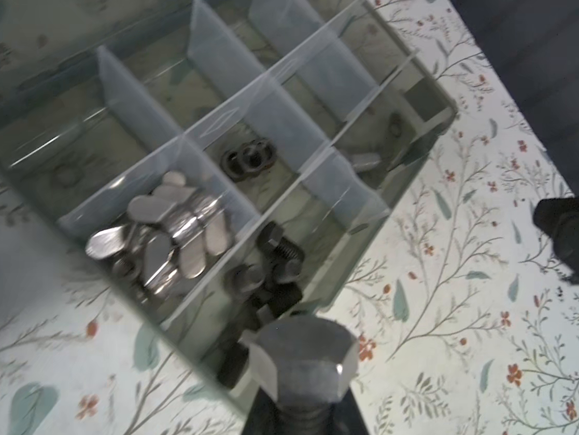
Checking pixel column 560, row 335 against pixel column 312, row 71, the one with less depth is pixel column 312, row 71.
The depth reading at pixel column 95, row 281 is 0.214 m.
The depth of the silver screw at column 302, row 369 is 0.076 m.
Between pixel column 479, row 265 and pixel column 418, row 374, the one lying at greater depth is pixel column 479, row 265.
